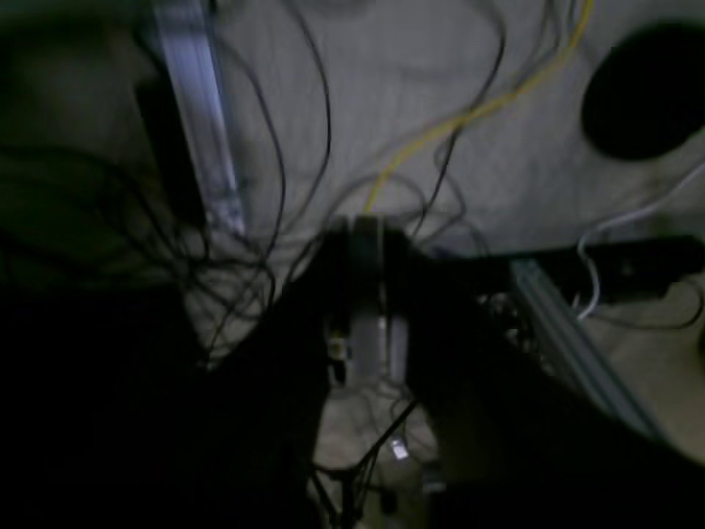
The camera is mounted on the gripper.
> Please report the distance between the lens and the surface at x=566, y=131.
A: 163 mm
B: 292 mm
C: 50 mm
D: 91 mm
B
> Where along the depth axis is the surface at x=678, y=208, counting from the camera?
A: 39 mm
B: 164 mm
C: 335 mm
D: 81 mm
C
> How far from the camera would you say the surface at x=535, y=181 is?
A: 464 mm
B: 316 mm
B
> Let me know the depth of the surface at x=578, y=167.
A: 65 mm
B: 142 mm
C: 310 mm
C
> The surface at x=424, y=173 is how far from the surface at x=566, y=131?
A: 56 mm
B: 110 mm
C: 214 mm
B
